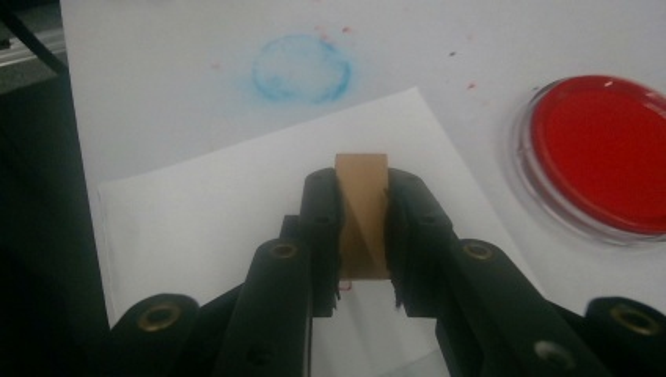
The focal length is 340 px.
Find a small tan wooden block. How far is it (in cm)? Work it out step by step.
Location: (362, 168)
Edge pixels: (361, 154), (363, 278)
Size in the image = sqrt((363 - 361)^2 + (278 - 154)^2) = 124 px
Physical size ≈ 3.7 cm
Distance from the camera = focal length * physical size / size in the image = 340 * 3.7 / 124 = 10.1 cm
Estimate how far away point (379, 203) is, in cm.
10.1
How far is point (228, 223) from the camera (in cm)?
13.7
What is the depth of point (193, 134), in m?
0.154
